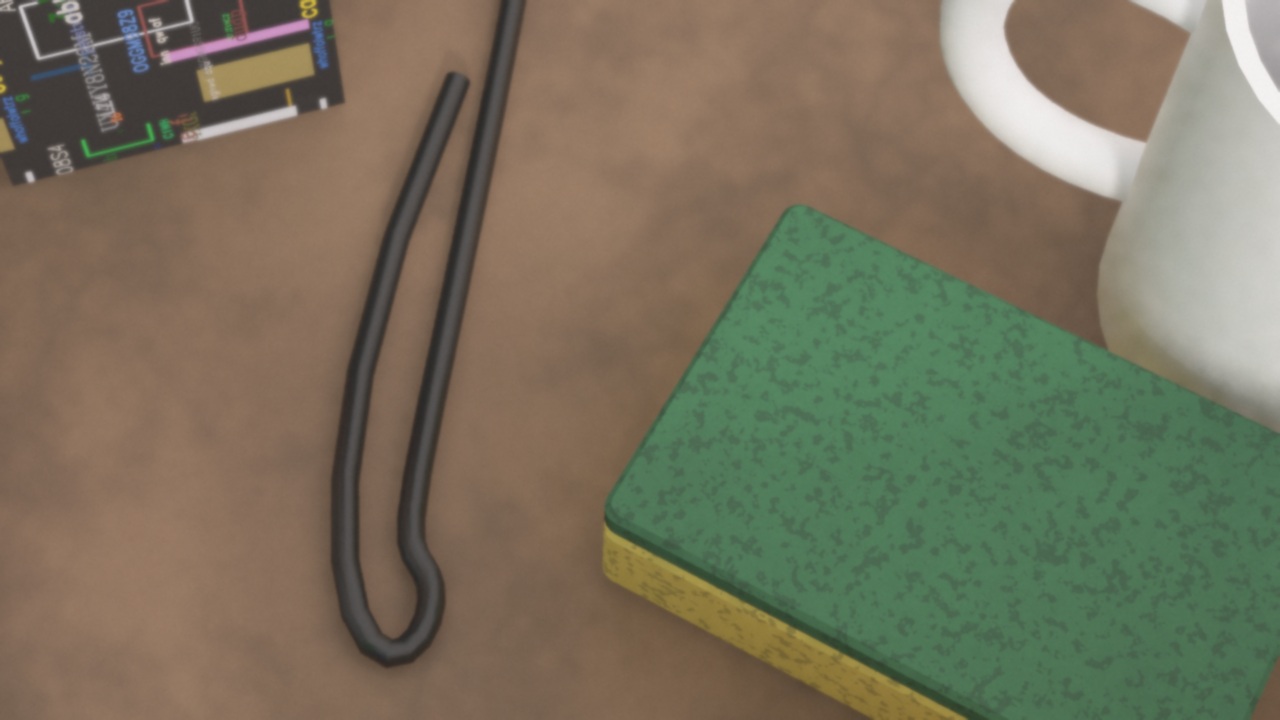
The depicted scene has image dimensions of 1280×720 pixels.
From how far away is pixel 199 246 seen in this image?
38.5cm

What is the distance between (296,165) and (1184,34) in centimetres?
15.7

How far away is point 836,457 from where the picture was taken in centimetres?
34.2

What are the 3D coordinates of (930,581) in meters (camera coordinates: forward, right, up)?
(0.334, 0.042, -0.032)

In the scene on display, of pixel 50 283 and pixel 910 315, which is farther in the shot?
pixel 50 283

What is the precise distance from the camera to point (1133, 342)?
0.37m

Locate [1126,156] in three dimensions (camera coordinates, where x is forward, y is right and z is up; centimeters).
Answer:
(36.8, 7.7, 3.2)

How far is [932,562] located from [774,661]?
31 mm

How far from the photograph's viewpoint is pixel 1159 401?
34.8 cm

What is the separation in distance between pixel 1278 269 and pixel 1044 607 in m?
0.06

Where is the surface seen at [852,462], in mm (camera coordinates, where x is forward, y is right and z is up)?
(342, 31, -15)

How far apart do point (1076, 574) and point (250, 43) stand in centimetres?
15.5

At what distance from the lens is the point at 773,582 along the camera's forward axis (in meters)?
0.33

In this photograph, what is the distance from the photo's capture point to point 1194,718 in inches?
12.81

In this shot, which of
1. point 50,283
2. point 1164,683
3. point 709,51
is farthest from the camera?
point 709,51

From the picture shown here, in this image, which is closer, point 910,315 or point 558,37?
point 910,315

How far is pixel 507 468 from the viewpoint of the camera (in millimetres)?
368

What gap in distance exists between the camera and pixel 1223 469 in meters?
0.34

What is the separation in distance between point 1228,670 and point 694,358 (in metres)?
0.09

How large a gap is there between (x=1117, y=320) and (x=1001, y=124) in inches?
1.45

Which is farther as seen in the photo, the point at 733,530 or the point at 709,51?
the point at 709,51

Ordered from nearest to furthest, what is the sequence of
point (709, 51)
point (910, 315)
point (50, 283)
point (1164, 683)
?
1. point (1164, 683)
2. point (910, 315)
3. point (50, 283)
4. point (709, 51)

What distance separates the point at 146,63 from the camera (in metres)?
0.37
